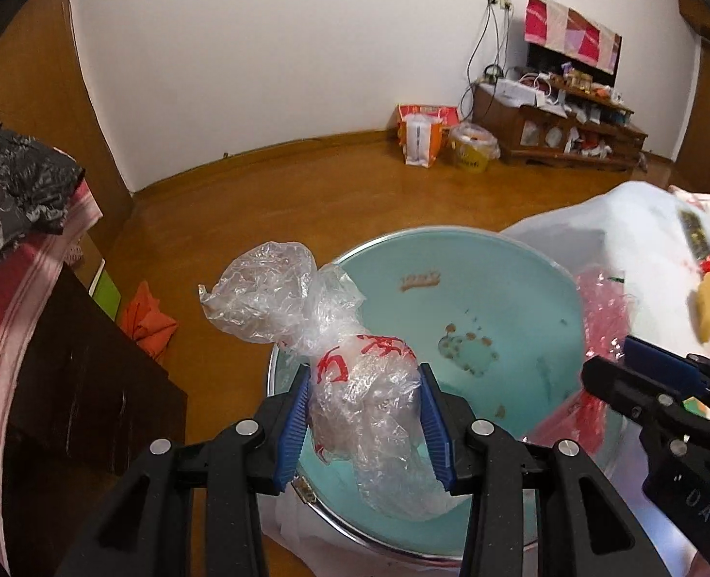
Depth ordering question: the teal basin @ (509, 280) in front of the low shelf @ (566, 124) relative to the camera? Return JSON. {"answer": true}
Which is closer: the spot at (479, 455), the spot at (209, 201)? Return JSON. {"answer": "spot at (479, 455)"}
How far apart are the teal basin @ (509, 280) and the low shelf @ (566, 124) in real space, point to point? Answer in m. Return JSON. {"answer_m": 1.8}
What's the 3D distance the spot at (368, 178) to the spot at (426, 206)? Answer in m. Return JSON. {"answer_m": 0.4}
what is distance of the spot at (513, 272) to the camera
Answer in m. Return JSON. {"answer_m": 0.2}
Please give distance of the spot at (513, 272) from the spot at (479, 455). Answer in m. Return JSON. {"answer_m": 0.2}
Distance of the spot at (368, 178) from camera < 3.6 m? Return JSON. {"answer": true}
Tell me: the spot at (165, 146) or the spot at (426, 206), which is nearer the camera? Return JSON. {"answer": "spot at (426, 206)"}
